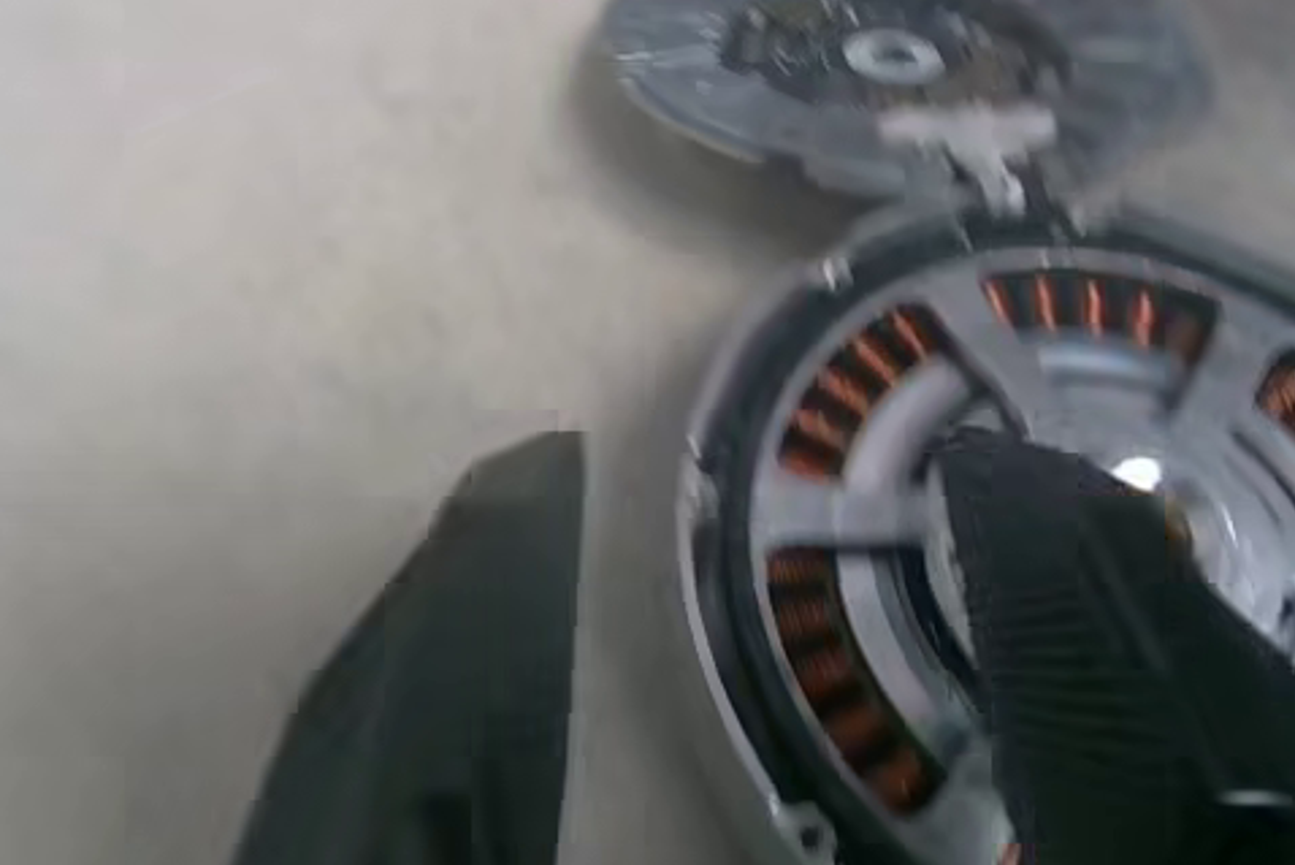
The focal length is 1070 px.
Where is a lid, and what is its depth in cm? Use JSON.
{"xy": [895, 61], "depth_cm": 16.3}
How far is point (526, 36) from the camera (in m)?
0.196
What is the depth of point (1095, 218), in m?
0.147
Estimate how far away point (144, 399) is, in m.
0.149
